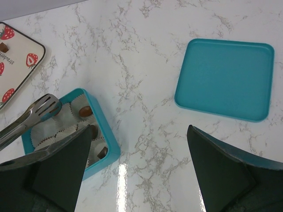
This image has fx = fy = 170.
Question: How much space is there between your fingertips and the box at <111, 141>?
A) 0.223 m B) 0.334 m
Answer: A

